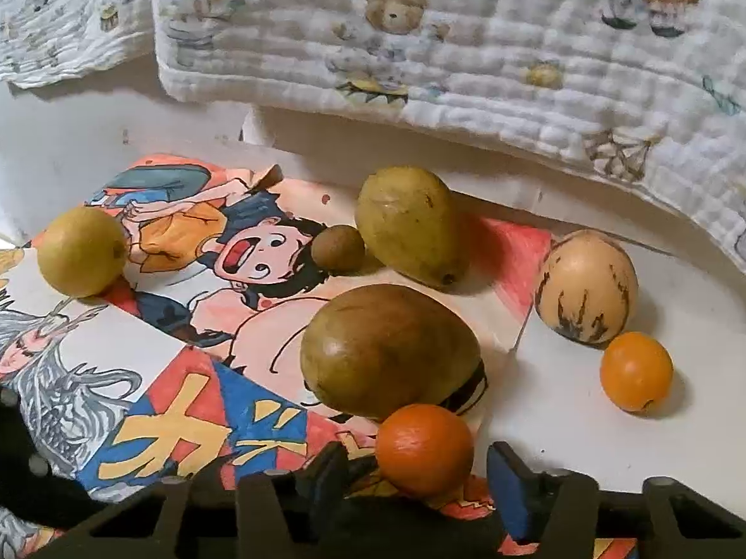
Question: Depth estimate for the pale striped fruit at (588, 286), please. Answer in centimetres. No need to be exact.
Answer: 20 cm

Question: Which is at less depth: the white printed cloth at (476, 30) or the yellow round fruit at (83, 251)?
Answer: the white printed cloth

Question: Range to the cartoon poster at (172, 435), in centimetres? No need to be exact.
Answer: 18 cm

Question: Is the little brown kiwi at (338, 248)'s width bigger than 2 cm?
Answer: yes

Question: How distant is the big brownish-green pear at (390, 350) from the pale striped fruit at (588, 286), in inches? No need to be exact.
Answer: 4 in

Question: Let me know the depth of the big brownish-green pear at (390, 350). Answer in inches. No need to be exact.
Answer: 6 in

